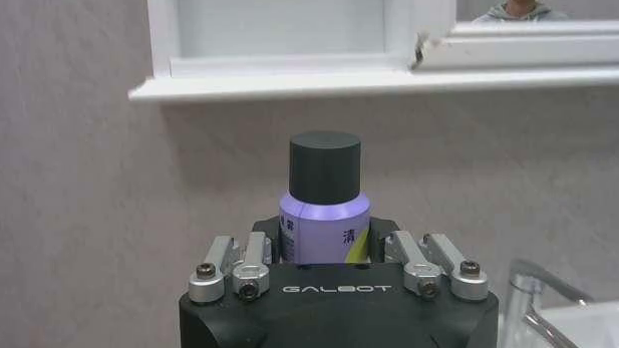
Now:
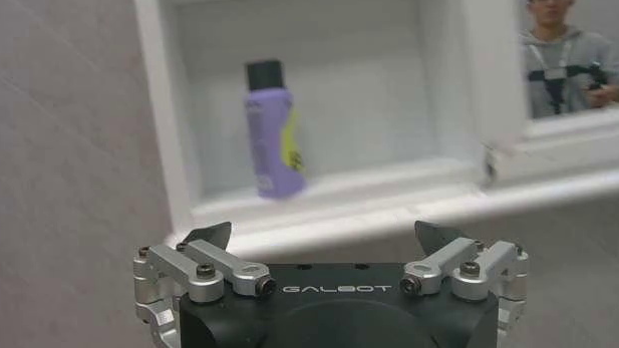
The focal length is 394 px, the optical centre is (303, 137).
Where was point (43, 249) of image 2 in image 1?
[33, 96]
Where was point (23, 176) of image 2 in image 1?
[18, 28]
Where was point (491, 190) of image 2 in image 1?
[417, 71]
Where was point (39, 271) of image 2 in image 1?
[28, 115]
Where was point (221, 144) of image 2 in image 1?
[199, 24]
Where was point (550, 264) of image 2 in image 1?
[468, 163]
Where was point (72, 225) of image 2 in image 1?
[61, 78]
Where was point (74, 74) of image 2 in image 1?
out of view
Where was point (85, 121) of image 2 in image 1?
out of view
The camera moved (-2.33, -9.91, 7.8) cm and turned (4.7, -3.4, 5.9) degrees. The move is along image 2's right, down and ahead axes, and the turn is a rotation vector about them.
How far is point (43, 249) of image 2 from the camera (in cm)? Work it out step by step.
In image 1: (33, 96)
Lens distortion: small
Corrected for the turn = (33, 96) rotated by (-4.7, 3.4, -5.9) degrees = (66, 155)
Parallax in y = 155 - 249 = -94 px
Pixels from centre = 155 - 137 = 18 px
Depth = (focal length · move down - pixels from centre · move ahead) / parallax = (394 · (-9.91) - 18 · 7.8) / (-94) = (-3904.54 - 140.4) / (-94) = -4044.94 / (-94) = 43.0 cm
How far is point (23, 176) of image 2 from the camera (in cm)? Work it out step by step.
In image 1: (18, 28)
Lens distortion: small
Corrected for the turn = (18, 28) rotated by (-4.7, 3.4, -5.9) degrees = (49, 92)
Parallax in y = 92 - 176 = -84 px
Pixels from centre = 92 - 137 = -45 px
Depth = (focal length · move down - pixels from centre · move ahead) / parallax = (394 · (-9.91) - (-45) · 7.8) / (-84) = (-3904.54 - (-351)) / (-84) = -3553.54 / (-84) = 42.3 cm
